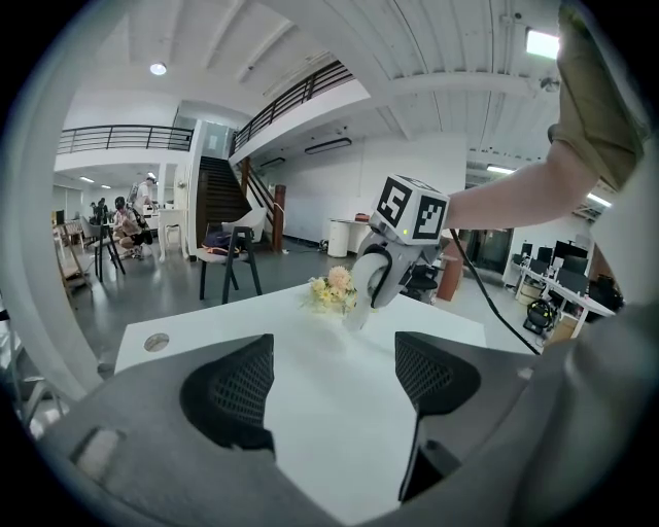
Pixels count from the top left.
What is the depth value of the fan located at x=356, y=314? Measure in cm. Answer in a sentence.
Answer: From where the picture was taken, the fan located at x=356, y=314 is about 26.2 cm away.
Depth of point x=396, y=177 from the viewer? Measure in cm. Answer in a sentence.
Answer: Looking through the camera, point x=396, y=177 is about 17.1 cm away.
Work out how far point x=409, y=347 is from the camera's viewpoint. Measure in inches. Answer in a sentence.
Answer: The estimated depth of point x=409, y=347 from the camera is 2.9 in.
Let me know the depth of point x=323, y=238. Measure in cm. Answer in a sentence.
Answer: Point x=323, y=238 appears at a camera distance of 386.4 cm.
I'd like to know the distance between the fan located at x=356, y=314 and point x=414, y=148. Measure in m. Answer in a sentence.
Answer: The distance of the fan located at x=356, y=314 from point x=414, y=148 is about 3.252 m.
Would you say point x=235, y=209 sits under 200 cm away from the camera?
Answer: No.
